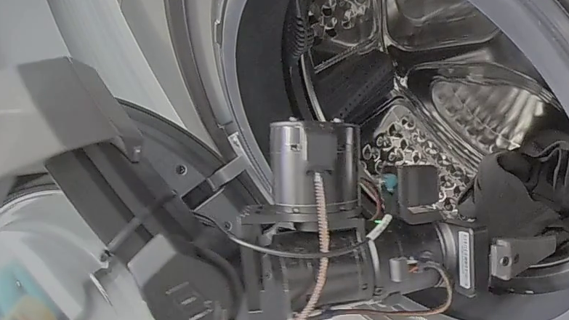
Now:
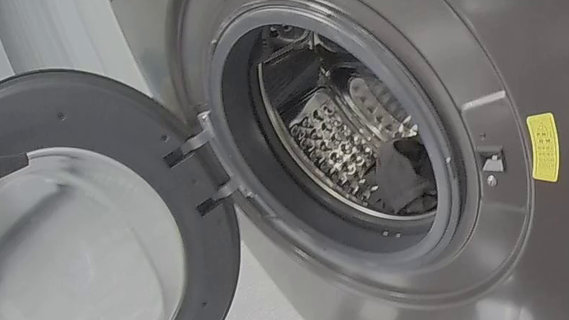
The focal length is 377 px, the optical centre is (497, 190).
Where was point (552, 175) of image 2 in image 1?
out of view
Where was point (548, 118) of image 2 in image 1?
out of view
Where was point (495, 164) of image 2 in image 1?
out of view
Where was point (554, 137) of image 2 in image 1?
out of view
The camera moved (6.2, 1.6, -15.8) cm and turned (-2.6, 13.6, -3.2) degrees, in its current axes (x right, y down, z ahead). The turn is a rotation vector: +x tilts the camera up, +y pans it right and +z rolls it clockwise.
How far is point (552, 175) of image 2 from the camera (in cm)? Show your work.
In image 1: out of view, so can't triangulate
Depth ≈ 28.4 cm
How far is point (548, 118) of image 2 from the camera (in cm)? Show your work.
In image 1: out of view, so can't triangulate
Depth ≈ 25.5 cm
